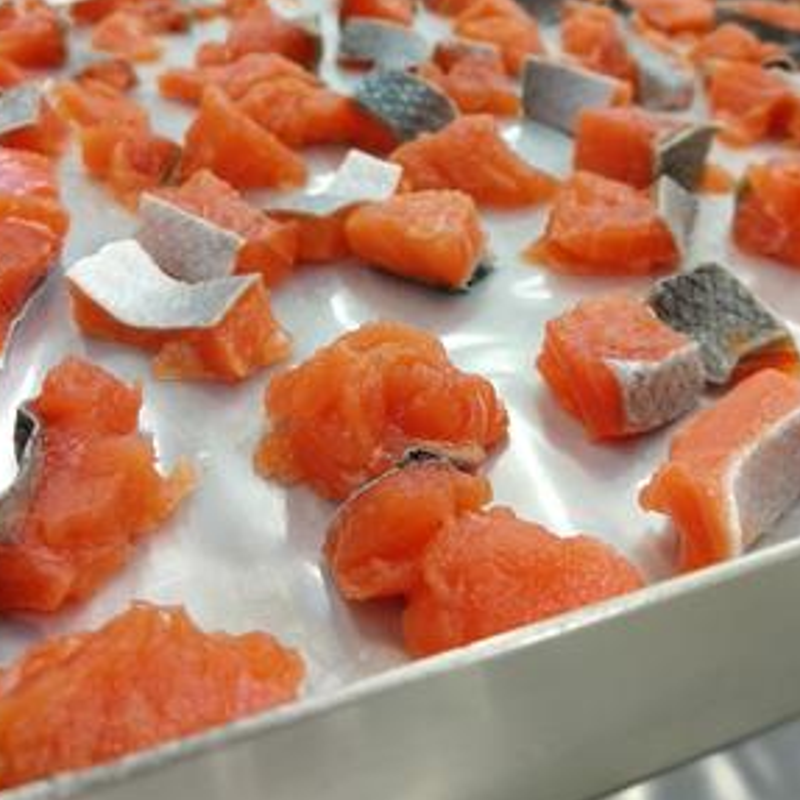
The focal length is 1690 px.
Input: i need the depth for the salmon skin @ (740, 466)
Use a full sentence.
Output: Measured from the camera, the salmon skin @ (740, 466) is 38.7 cm away.
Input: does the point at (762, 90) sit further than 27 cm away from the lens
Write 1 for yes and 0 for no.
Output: 1
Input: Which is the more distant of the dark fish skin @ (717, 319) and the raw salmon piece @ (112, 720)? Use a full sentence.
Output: Looking at the dark fish skin @ (717, 319) and the raw salmon piece @ (112, 720), the one further back is the dark fish skin.
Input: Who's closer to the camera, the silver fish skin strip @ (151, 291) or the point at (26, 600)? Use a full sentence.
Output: Out of the silver fish skin strip @ (151, 291) and the point at (26, 600), closest to the camera is the point at (26, 600).
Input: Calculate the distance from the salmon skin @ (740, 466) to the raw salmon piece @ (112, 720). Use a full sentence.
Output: Measured point to point, the salmon skin @ (740, 466) and the raw salmon piece @ (112, 720) are 15.3 cm apart.
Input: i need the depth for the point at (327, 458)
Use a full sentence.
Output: From the viewpoint of this photo, the point at (327, 458) is 40.5 cm away.
